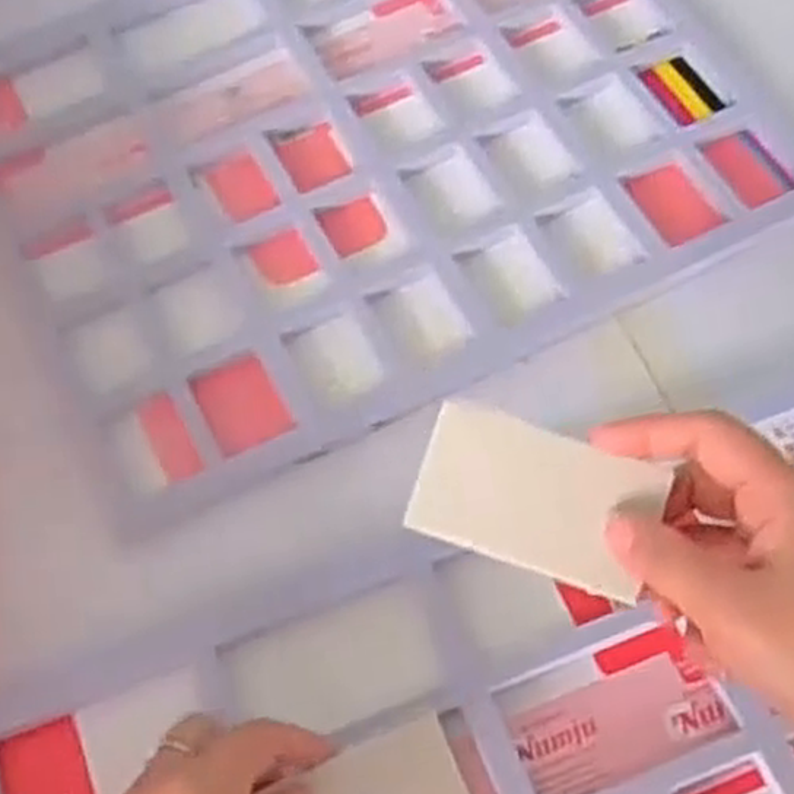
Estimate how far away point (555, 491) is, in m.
0.411
